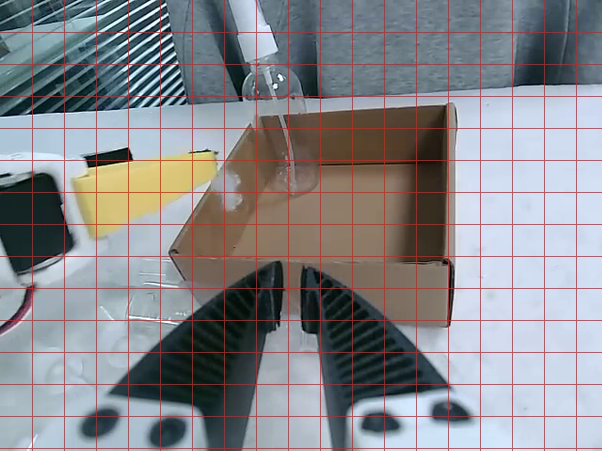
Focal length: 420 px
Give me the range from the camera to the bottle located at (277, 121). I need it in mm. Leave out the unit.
342
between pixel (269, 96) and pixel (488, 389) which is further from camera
pixel (269, 96)
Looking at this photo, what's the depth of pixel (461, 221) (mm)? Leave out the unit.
322
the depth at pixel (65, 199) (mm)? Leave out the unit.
156
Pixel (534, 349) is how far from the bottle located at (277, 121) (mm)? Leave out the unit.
239
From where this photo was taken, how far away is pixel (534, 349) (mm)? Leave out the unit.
238
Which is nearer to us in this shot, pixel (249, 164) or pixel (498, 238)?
pixel (498, 238)
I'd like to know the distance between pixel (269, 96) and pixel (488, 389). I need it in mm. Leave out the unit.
243
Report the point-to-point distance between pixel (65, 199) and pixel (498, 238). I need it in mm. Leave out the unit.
268
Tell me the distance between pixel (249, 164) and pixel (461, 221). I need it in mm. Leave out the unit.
180
